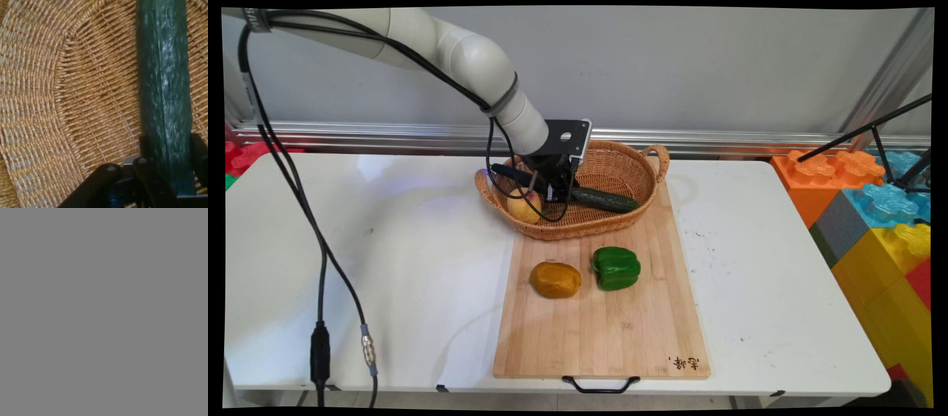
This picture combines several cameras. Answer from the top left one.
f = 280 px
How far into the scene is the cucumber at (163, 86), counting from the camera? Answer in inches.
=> approx. 7in
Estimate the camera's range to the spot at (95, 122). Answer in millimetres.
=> approx. 259mm
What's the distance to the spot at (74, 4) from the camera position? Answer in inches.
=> approx. 10in
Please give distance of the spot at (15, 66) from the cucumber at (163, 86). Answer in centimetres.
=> approx. 15cm
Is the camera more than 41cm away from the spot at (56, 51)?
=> no
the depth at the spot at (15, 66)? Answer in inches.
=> approx. 10in
